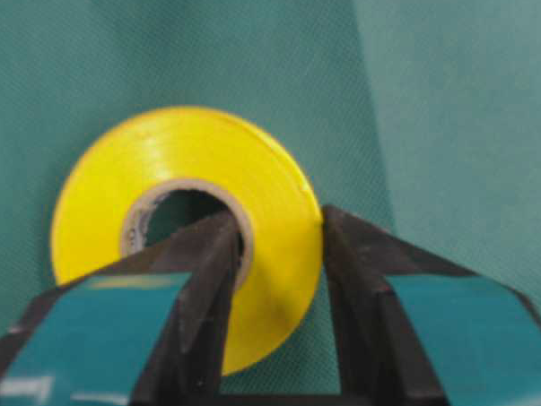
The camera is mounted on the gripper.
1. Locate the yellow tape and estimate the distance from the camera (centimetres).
<164, 164>, 14.4 cm
